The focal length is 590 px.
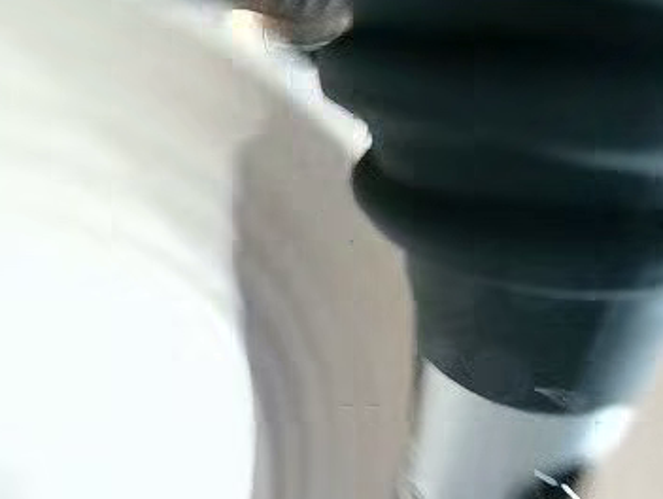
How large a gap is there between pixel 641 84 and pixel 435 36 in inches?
0.85

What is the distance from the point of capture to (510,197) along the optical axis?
0.078 m

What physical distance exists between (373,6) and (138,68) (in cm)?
5.4

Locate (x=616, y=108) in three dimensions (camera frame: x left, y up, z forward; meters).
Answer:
(-0.029, 0.014, 0.069)

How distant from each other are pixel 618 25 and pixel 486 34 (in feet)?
0.040

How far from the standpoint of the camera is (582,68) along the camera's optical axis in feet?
0.224

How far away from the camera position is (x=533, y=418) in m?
0.116

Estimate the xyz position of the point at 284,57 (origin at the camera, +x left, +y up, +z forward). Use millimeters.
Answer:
(9, 35, 113)

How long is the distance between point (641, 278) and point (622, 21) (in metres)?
0.032

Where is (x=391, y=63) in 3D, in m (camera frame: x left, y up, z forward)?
(-0.007, 0.022, 0.076)

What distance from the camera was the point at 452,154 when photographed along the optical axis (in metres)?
0.078

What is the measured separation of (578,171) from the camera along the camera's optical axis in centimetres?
7.4

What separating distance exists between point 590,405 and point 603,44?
69 millimetres

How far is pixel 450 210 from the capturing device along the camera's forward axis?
0.082m

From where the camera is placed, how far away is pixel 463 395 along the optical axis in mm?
115

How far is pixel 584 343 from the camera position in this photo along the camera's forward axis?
0.088 m

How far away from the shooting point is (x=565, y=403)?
0.364 feet
